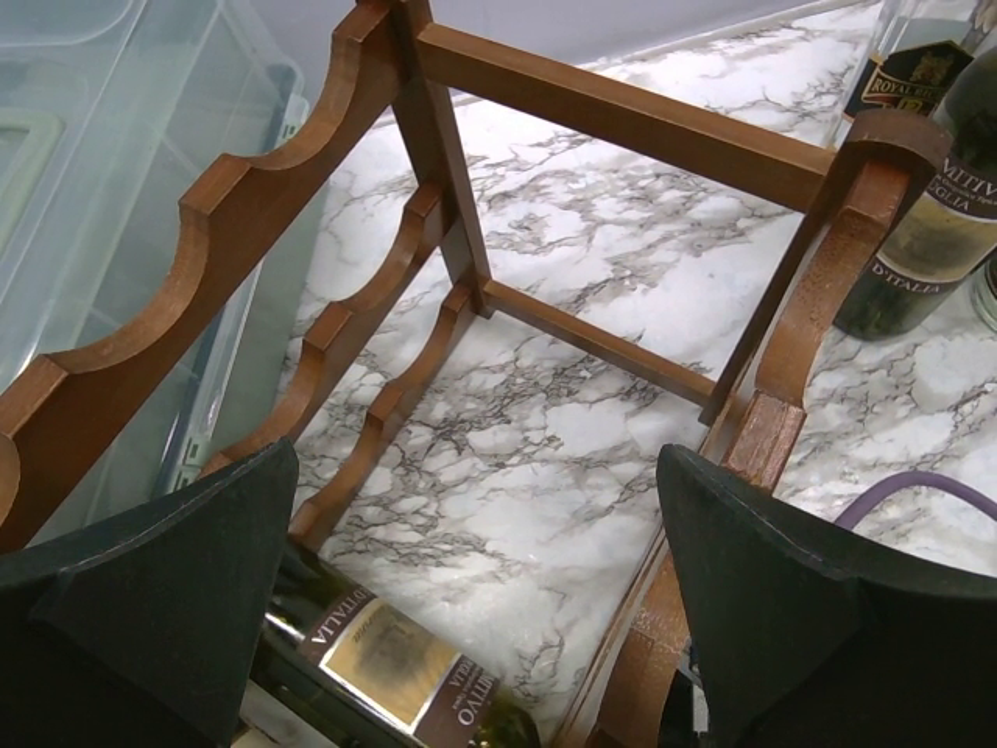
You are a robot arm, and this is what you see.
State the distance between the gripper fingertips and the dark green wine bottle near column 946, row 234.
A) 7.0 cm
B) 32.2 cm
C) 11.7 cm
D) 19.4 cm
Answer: B) 32.2 cm
